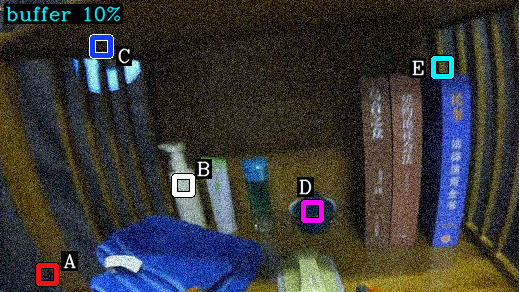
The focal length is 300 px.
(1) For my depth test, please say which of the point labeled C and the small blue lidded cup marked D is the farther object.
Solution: The small blue lidded cup marked D.
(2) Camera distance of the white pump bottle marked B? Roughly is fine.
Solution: 49 cm.
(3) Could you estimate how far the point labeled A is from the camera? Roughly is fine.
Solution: 99 cm.
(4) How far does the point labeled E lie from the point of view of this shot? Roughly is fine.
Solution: 44 cm.
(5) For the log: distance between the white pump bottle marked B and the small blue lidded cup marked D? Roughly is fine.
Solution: 21 cm.
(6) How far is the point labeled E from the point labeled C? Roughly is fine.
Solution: 53 cm.
